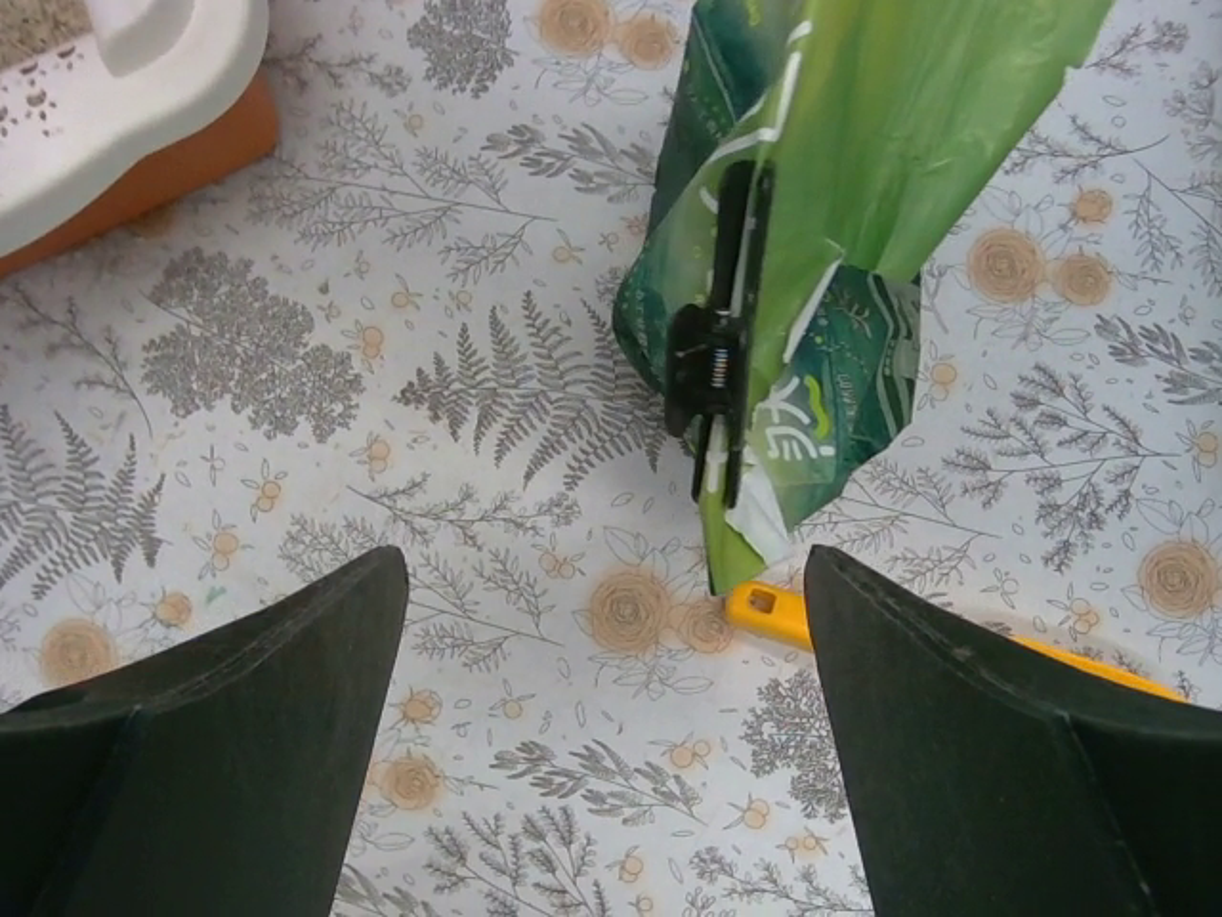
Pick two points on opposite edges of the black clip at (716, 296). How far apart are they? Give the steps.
Physical size ≈ 9.7 cm
Edge pixels: (694, 497), (732, 165)
Size in pixels = sqrt((732 - 694)^2 + (497 - 165)^2) = 334 px
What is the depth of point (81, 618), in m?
0.390
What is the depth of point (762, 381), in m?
0.227
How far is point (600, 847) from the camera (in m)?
0.378
